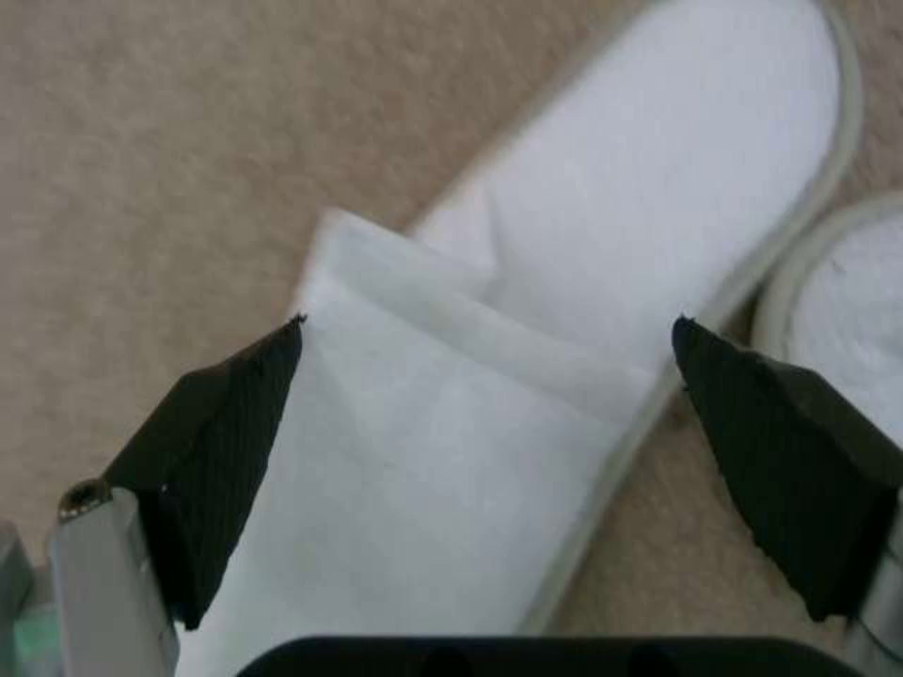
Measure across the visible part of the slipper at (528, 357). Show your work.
True size ≈ 12.3 cm
Opposite edges: (325, 222), (644, 434)
Apparent size = sqrt((644 - 325)^2 + (434 - 222)^2) = 383 px
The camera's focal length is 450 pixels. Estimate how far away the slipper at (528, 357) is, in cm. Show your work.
Depth = focal length * true size / apparent size = 450 * 12.3 / 383 = 14.5 cm
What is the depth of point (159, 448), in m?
0.07
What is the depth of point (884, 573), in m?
0.07
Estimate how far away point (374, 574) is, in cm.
14.2
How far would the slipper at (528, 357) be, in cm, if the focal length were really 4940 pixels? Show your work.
Depth = focal length * true size / apparent size = 4940 * 12.3 / 383 = 158.6 cm
